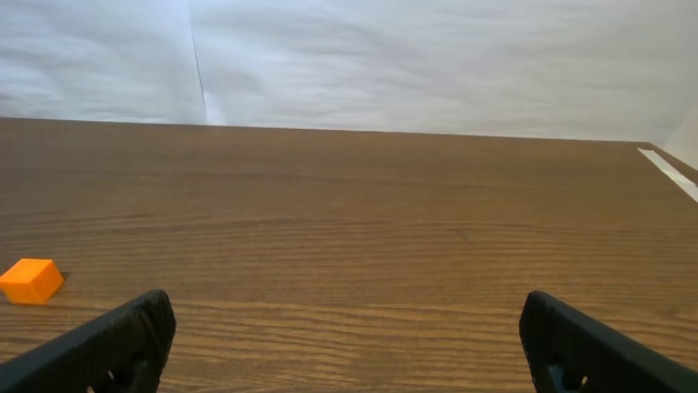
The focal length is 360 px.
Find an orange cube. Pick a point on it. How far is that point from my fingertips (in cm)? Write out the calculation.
Where the fingertips would meet: at (350, 306), depth ≈ 9.8 cm
Orange cube: at (29, 280), depth ≈ 28.2 cm
Forward = object depth − fingertip depth = 28.2 − 9.8 = 18.4 cm
Right of the fingertips ≈ -25.6 cm
Down from the fingertips ≈ 3.5 cm
Total distance = √(forward² + right² + down²) = √(18.4² + (-25.6)² + 3.5²) = 31.7 cm
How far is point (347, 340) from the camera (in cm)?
28.0
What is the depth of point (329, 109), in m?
0.601
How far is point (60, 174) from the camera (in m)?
0.464
